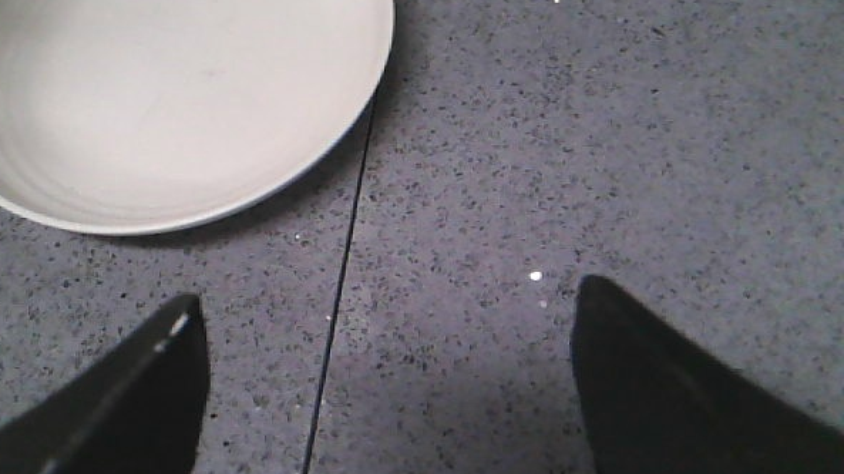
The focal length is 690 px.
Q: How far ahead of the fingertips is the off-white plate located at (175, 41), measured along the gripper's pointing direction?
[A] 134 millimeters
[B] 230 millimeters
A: B
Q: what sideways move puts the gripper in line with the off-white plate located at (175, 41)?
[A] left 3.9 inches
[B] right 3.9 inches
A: A
